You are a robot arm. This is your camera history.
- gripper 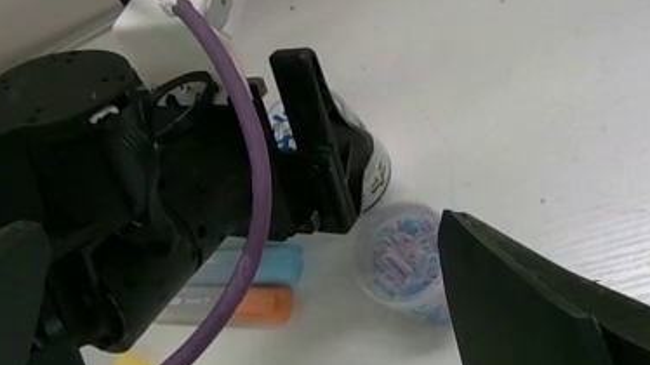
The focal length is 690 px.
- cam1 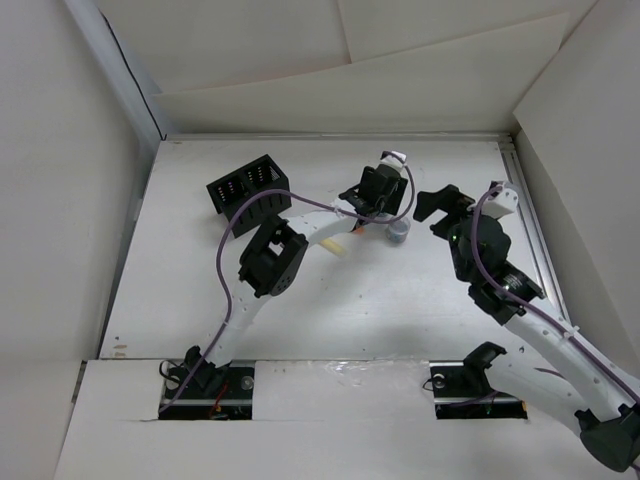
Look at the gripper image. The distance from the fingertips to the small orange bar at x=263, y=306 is 31 cm.
